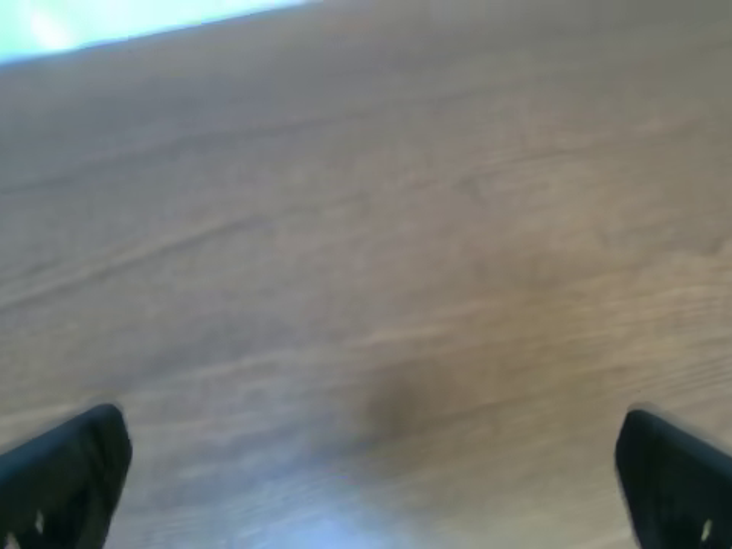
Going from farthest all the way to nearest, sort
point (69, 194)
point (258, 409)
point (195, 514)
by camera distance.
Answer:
point (69, 194)
point (258, 409)
point (195, 514)

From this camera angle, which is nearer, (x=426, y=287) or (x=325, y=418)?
(x=325, y=418)

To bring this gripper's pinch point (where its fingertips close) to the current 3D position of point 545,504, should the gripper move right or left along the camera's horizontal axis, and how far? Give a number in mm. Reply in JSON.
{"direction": "right", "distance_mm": 112}

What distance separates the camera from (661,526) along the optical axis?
0.086 metres

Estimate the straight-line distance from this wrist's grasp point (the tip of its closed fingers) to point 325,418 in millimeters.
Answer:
256

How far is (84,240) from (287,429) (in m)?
0.246

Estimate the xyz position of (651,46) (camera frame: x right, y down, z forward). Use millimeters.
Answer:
(288, -230, 499)

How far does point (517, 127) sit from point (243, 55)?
0.292 meters

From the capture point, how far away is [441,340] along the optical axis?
0.366 m

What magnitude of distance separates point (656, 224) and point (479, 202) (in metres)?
0.143

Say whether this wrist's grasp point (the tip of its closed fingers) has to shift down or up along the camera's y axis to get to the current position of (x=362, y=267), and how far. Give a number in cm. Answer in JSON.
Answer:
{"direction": "up", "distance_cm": 3.7}

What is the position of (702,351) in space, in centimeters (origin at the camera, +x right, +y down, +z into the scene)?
(23.9, 5.5, 35.0)

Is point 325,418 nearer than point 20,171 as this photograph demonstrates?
Yes

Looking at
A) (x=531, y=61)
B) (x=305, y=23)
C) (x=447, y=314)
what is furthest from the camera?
(x=305, y=23)

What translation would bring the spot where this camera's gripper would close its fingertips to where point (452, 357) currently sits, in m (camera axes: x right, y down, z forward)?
(0.061, 0.028, 0.260)

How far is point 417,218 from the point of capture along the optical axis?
1.372ft

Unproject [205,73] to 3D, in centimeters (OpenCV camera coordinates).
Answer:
(-16.5, -20.6, 51.6)

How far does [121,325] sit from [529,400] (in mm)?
310

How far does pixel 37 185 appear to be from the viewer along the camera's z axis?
0.459 meters

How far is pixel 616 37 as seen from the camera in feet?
1.670

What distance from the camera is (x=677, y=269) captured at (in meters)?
0.382

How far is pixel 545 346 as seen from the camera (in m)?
0.359

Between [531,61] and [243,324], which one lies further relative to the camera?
[531,61]

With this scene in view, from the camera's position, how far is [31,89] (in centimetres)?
52.0

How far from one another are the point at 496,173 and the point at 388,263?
0.130m

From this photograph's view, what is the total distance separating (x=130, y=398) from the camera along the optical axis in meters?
0.359

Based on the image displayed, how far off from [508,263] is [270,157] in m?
0.232
